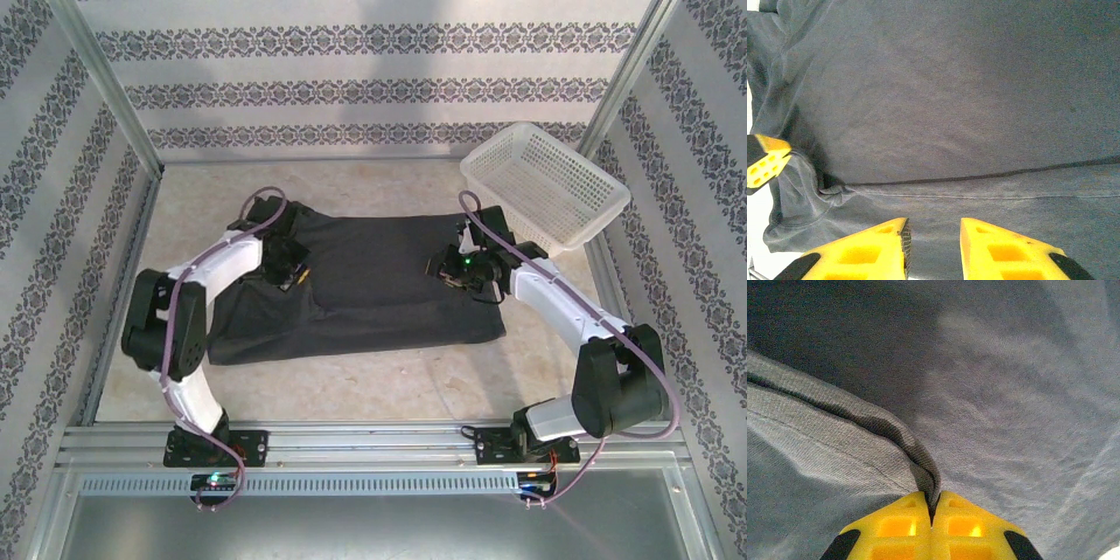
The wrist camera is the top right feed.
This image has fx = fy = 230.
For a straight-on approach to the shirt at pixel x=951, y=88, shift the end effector 0.017 m to the right and 0.025 m up.
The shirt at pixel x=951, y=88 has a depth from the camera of 0.215 m.
